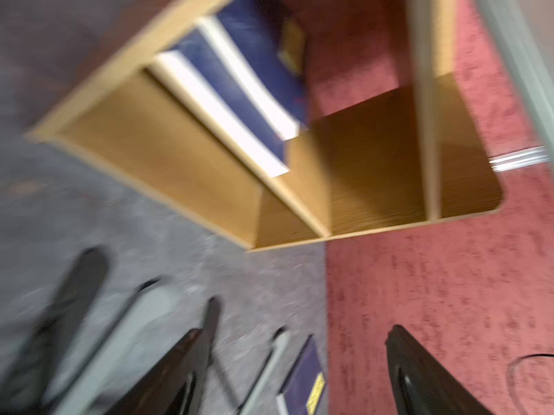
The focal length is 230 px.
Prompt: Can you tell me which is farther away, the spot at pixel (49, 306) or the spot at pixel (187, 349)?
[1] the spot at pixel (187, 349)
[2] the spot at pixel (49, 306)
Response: 2

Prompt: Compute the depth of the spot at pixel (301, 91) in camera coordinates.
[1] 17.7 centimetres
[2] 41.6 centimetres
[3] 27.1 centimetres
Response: 3

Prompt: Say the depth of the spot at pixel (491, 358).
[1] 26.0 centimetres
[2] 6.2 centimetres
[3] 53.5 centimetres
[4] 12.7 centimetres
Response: 3

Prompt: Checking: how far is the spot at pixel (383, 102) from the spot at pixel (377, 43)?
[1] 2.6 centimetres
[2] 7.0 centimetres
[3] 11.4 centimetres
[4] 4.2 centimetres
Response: 3

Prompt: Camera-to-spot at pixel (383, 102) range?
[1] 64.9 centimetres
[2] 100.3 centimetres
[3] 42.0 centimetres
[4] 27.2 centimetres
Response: 3

